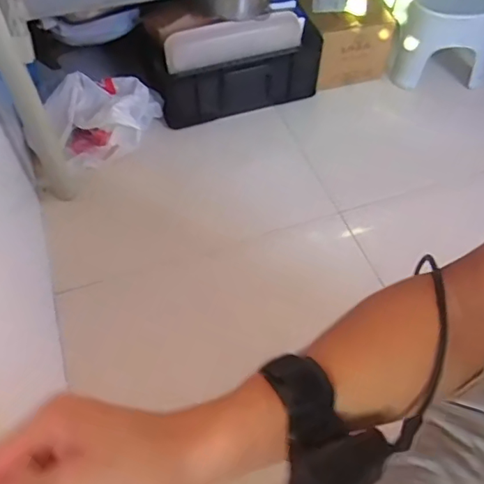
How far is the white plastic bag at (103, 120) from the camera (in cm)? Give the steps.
Opposite edges: (44, 108), (162, 108)
Physical size ≈ 26.6 cm
Apparent size = 162 - 44 = 118 px
Focal length ≈ 510 px
Depth = focal length × physical size / apparent size = 510 × 26.6 / 118 = 115.0 cm
